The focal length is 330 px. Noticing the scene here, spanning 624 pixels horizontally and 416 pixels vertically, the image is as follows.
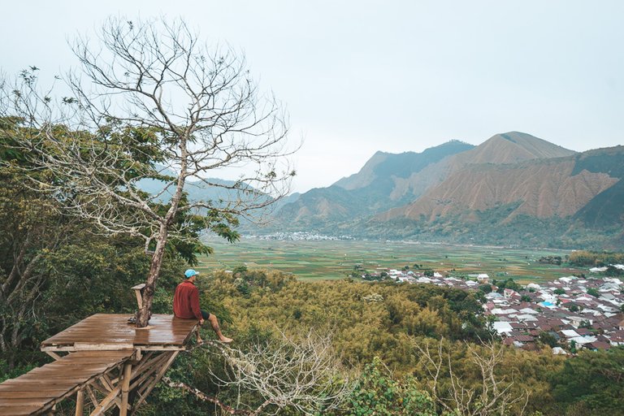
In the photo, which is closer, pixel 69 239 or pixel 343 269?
pixel 69 239

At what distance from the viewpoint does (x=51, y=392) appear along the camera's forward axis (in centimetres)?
261

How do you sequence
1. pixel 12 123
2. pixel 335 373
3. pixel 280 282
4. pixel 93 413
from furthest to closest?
pixel 280 282 > pixel 335 373 > pixel 12 123 > pixel 93 413

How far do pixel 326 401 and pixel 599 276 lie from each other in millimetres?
67706

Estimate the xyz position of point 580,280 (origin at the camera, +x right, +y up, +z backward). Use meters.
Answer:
(39.10, -10.59, -48.56)

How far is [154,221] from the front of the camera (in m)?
5.13

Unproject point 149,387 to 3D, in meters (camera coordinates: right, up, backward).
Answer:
(-2.25, -2.49, -4.62)

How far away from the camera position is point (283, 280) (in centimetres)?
2814

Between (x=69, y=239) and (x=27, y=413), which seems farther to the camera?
(x=69, y=239)

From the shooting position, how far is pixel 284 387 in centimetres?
782

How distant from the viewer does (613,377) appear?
1259 cm

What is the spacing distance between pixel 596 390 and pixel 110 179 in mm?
18142

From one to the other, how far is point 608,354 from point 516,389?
4.16m

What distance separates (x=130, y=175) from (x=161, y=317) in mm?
4418

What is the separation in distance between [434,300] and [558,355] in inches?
337

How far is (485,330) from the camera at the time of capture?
22.7 meters

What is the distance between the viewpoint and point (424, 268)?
59.2 meters

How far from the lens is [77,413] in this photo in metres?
3.09

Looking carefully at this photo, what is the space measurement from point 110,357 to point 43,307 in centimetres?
555

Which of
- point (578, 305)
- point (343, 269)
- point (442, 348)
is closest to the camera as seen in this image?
point (442, 348)

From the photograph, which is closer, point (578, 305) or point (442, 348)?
point (442, 348)

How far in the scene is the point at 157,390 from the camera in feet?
25.2

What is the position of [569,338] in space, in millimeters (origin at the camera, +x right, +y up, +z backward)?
(18397, -9300, -23781)
